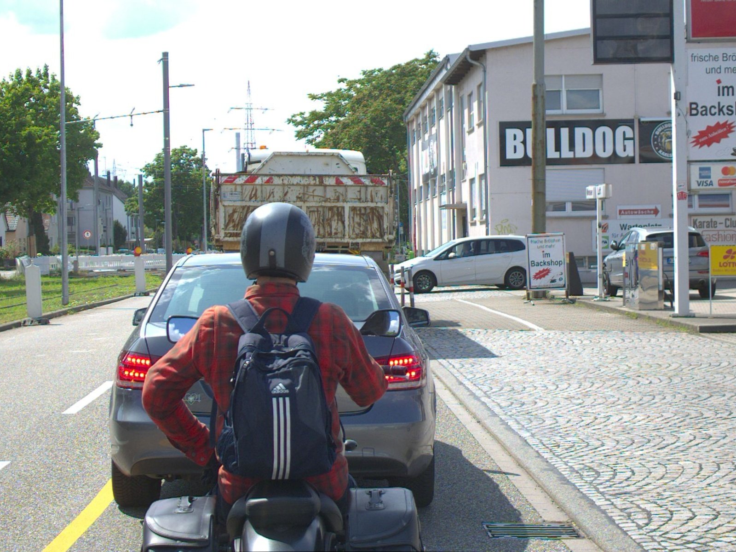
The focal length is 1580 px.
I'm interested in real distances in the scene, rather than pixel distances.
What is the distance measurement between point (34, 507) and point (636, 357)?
11285 millimetres

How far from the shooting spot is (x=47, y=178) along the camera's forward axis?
7533 centimetres

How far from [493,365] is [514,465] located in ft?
26.6

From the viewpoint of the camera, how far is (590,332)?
2393 centimetres

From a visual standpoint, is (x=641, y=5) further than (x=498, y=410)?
Yes

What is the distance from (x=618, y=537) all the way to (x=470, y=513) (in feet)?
3.45

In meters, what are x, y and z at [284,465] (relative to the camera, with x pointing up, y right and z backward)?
(-0.55, -0.24, -4.56)

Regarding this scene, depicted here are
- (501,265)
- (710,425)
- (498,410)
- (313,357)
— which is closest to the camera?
(313,357)

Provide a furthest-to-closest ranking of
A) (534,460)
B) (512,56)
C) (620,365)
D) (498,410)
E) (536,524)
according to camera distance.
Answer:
(512,56) > (620,365) > (498,410) > (534,460) > (536,524)

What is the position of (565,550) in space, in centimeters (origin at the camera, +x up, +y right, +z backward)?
(-139, 100, -805)

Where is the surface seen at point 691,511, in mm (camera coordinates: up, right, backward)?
(-1303, 1799, -8803)

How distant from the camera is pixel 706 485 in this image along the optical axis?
9.70 metres

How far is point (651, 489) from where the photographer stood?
972cm

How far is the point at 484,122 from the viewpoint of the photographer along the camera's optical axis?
55.9 m

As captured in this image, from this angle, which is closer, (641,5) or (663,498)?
(663,498)

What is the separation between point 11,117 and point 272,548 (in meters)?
69.8

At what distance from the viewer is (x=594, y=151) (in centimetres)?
4972

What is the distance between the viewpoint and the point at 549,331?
79.7 ft

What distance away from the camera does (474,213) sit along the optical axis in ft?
196

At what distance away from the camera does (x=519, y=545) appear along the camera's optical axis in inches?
324

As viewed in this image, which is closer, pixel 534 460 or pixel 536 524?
pixel 536 524

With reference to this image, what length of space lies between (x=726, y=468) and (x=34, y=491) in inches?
175

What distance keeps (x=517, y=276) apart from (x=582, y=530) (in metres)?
38.1
